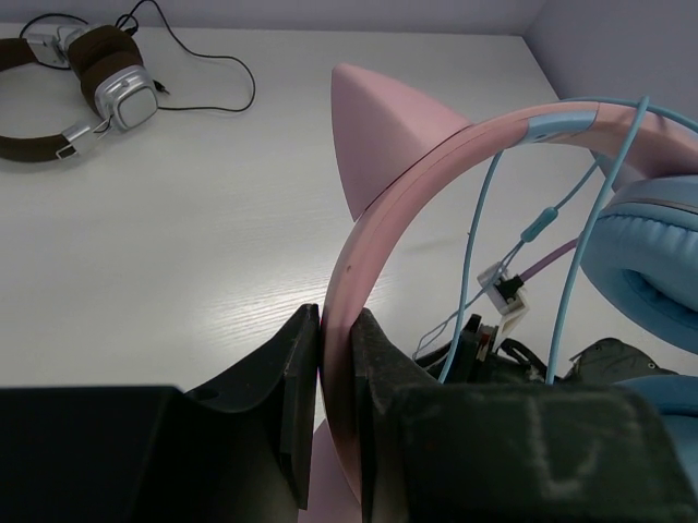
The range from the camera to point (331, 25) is 0.672m.
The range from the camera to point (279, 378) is 0.084m.
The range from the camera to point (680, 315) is 0.152m.
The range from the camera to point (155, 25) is 0.573m.
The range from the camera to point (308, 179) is 0.547m.
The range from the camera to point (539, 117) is 0.126m.
